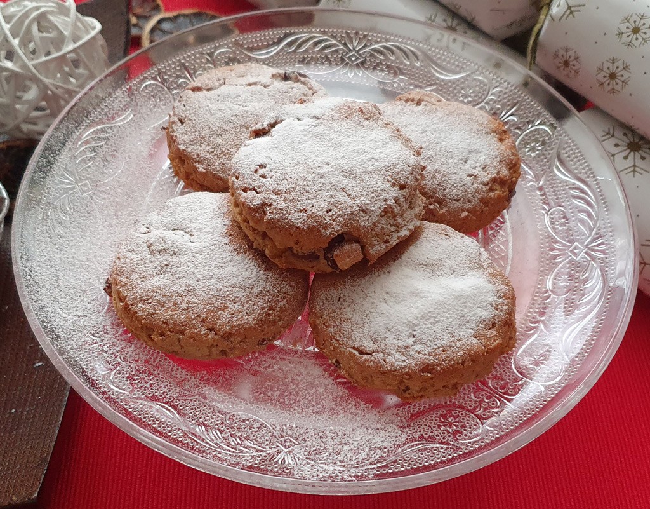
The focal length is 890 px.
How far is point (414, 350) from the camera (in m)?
0.263
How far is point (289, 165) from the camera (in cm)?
27.0
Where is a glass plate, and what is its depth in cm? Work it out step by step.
Location: (295, 379)
Opposite edges: (13, 246), (631, 283)
Size in pixels = sqrt((631 - 13)^2 + (283 - 246)^2) = 619 px
True size: about 20.5 cm
Depth = focal length * true size / size in pixels = 890 * 20.5 / 619 = 29.5 cm
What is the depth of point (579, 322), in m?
0.291
